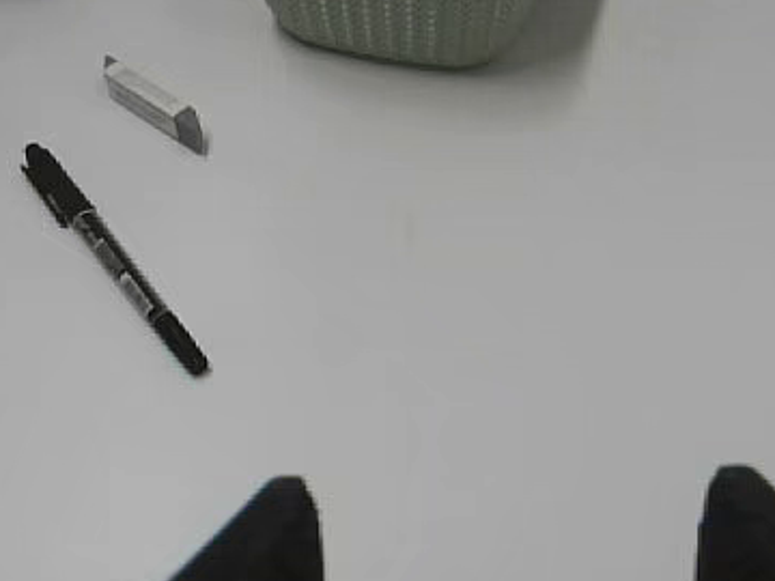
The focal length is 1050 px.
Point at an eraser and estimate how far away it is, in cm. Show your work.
Pixel: (132, 91)
Edge pixels: (103, 73), (204, 136)
Apparent size = sqrt((204 - 103)^2 + (136 - 73)^2) = 119 px
Actual size: about 5.4 cm
Distance from the camera = focal length * actual size / apparent size = 1050 * 5.4 / 119 = 47.6 cm
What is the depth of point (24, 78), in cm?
48.0
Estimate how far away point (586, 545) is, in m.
0.367
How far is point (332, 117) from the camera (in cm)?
48.4
